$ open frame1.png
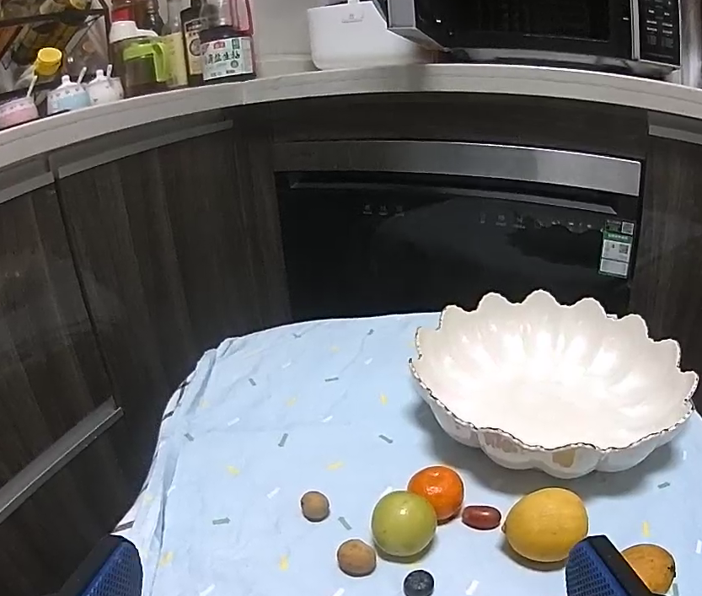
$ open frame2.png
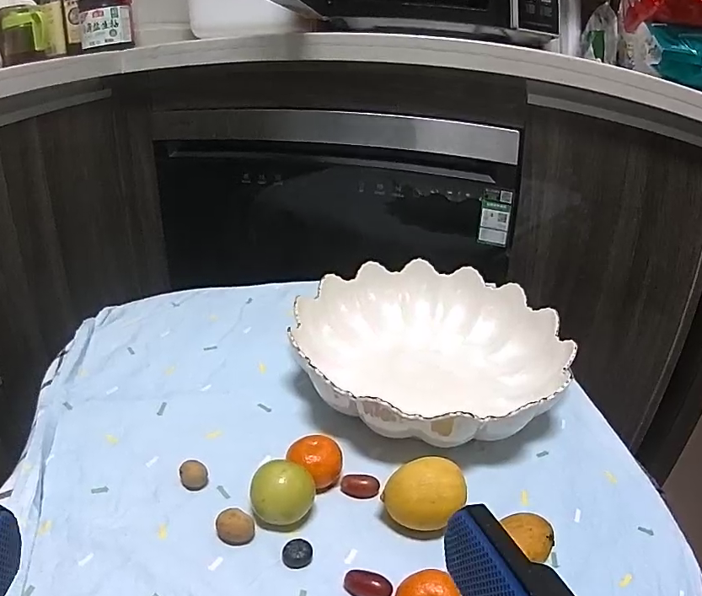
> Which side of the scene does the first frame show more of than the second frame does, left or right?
Left.
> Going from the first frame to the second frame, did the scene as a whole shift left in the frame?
Yes.
